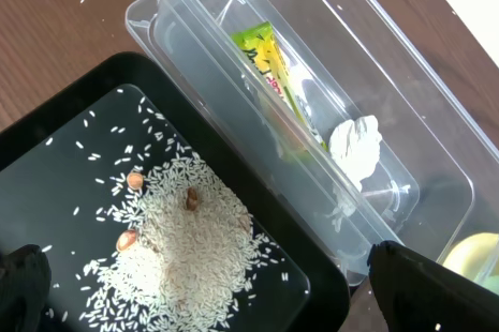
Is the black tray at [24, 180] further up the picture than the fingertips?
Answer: Yes.
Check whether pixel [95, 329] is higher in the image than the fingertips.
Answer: No.
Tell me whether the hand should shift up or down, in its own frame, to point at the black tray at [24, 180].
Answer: Move down.
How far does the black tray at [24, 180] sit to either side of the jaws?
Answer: It comes to 5.5 inches to the left.
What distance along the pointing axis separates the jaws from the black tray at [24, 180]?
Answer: 6.0 inches more.
